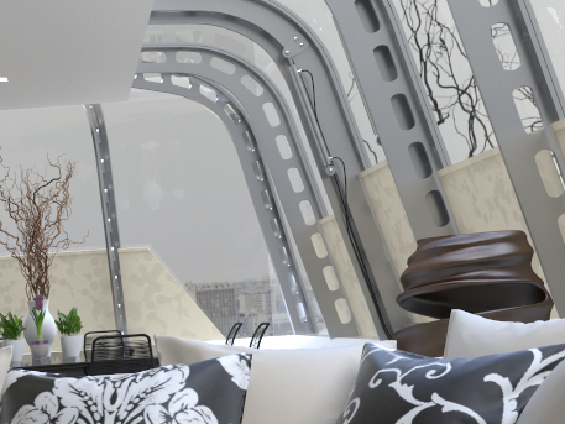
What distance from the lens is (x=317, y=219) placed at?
9.33 meters

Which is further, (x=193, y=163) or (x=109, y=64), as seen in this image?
(x=193, y=163)

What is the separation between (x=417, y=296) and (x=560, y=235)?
0.96 meters

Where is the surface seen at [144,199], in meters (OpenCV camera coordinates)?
(-1.38, -0.12, 11.06)

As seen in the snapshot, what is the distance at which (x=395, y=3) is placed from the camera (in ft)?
20.4

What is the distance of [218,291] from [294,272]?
32.0 inches

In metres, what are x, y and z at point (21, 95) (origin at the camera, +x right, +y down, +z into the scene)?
(-2.15, -0.95, 9.17)

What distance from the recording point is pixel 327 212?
9203mm

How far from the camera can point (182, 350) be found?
257 centimetres

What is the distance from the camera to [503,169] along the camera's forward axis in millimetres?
5406

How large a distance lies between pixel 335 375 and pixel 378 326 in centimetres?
529

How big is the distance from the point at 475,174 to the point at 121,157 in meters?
5.84

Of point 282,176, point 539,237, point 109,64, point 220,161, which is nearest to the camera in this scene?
point 539,237

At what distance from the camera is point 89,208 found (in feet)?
36.4

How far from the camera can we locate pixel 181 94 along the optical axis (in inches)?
400

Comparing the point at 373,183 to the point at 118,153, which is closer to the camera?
the point at 373,183

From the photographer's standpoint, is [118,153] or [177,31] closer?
[177,31]

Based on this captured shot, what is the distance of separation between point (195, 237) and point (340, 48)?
163 inches

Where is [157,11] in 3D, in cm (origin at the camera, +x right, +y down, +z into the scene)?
(-86, -138, 768)

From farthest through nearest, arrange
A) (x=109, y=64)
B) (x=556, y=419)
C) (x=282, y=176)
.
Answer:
(x=282, y=176) → (x=109, y=64) → (x=556, y=419)

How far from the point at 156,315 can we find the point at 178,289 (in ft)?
1.19

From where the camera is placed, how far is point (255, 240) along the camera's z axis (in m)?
11.1

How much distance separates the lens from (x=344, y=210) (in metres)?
7.80
